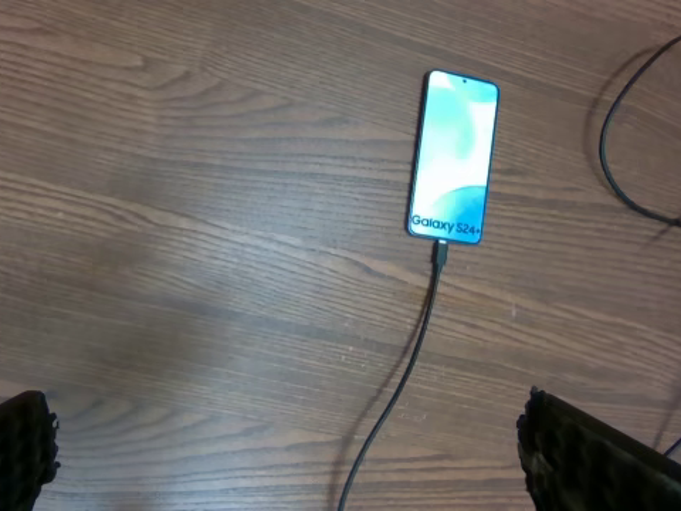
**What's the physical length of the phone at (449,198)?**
0.156 metres

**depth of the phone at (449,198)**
0.428 metres

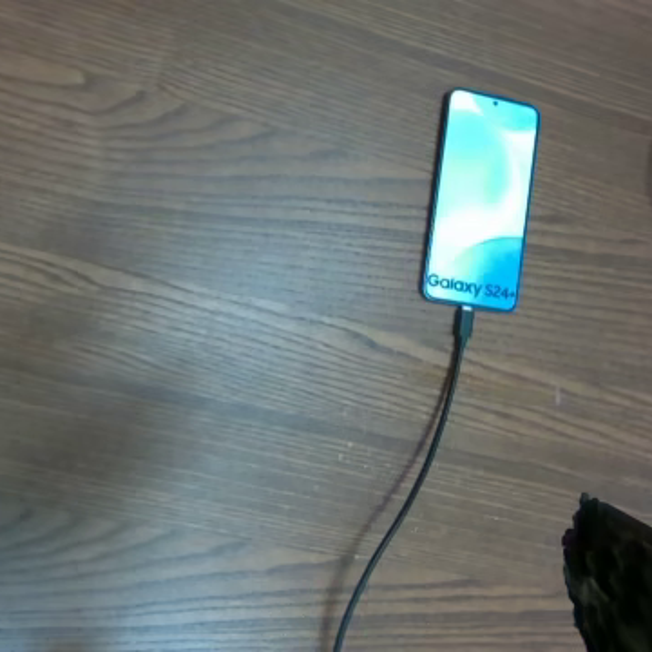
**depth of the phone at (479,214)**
0.429 metres

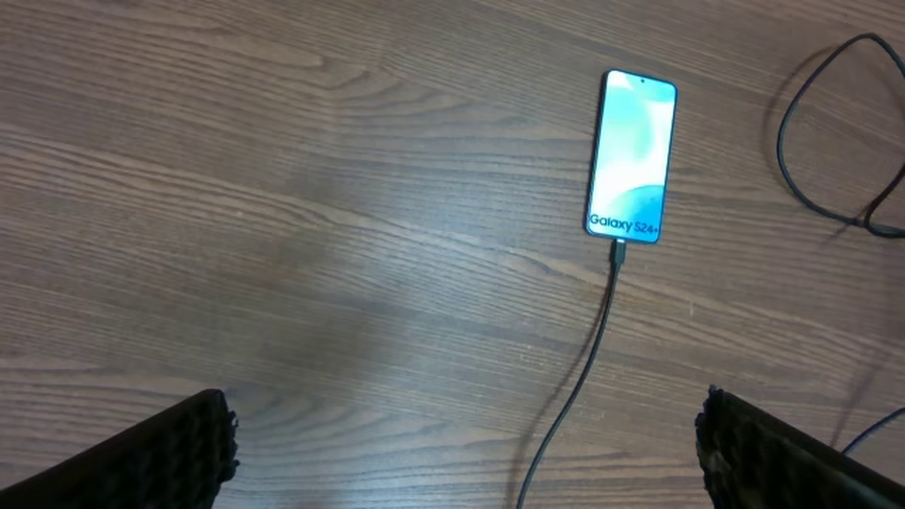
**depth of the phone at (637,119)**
0.431 metres

